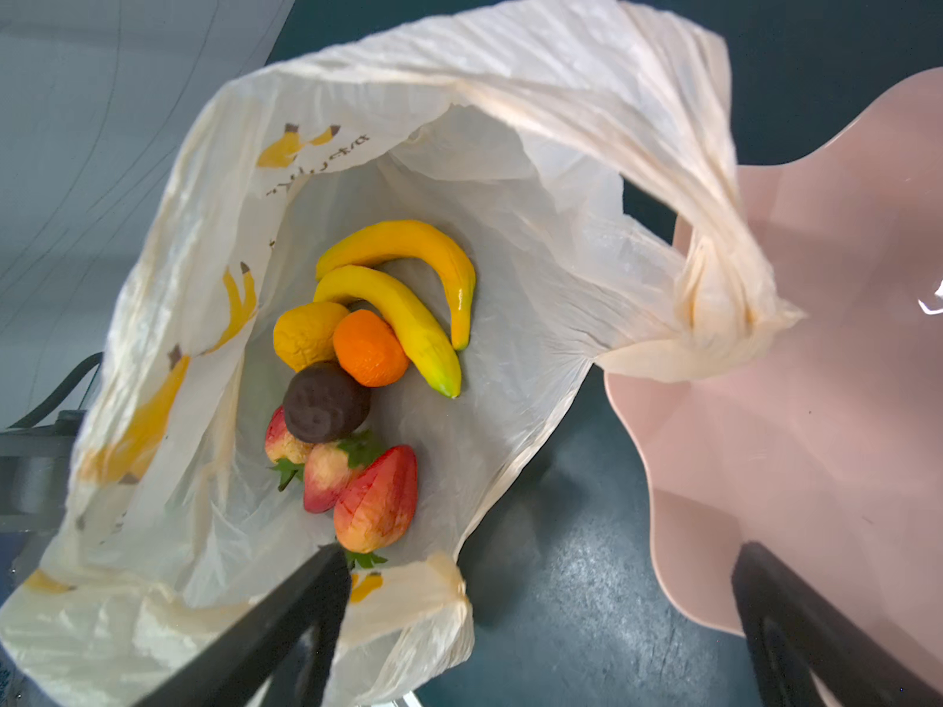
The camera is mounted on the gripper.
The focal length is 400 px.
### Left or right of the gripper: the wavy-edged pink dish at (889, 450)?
I'm going with right.

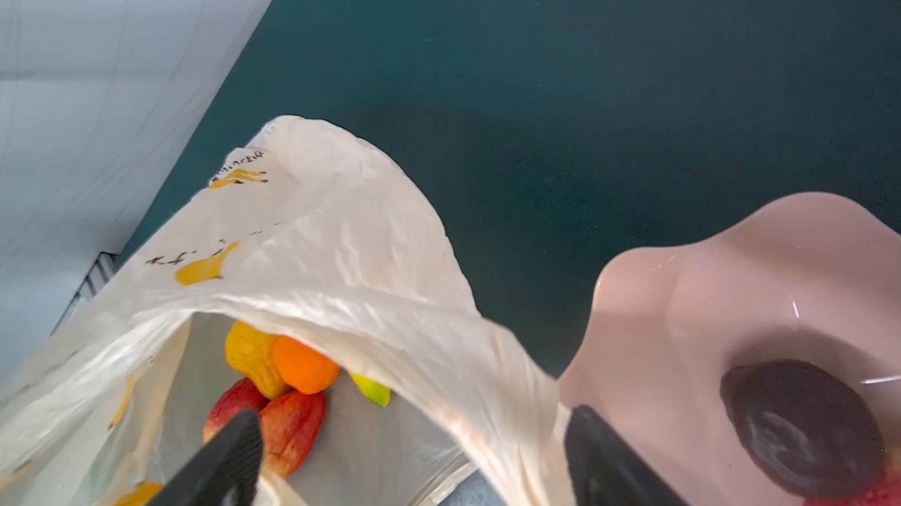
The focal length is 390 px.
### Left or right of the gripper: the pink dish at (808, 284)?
I'm going with right.

